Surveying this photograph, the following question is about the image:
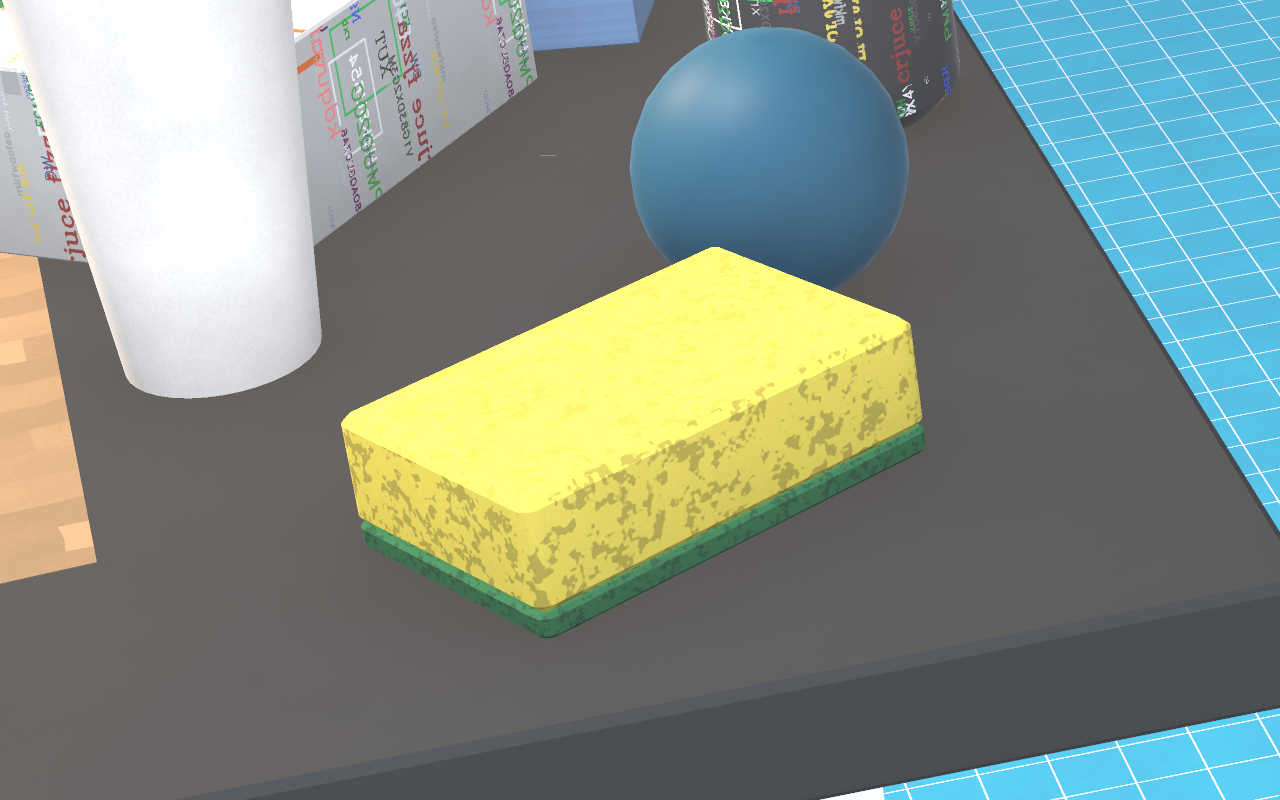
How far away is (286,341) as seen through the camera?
1006 millimetres

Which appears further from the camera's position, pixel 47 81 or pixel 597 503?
pixel 47 81

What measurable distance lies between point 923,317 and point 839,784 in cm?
16.8

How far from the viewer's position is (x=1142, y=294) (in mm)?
2952

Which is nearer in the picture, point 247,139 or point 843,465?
point 843,465

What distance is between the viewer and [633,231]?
1057 millimetres

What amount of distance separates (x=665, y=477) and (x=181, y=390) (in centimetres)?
17.2

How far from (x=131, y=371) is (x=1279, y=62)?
2.383m

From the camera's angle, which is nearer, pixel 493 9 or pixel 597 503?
pixel 597 503

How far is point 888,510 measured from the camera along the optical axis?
2.962 feet

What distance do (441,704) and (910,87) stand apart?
290 mm

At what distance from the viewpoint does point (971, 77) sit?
3.664ft

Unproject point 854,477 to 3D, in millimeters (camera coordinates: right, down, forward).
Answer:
(47, 17, 913)

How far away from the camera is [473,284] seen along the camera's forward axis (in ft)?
3.418

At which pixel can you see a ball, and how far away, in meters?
(771,156), 0.963 meters

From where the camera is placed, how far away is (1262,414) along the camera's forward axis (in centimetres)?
276.1

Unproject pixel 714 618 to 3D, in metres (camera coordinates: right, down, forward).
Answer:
(0.016, 0.046, 0.871)

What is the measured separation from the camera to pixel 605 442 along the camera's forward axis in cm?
87.8
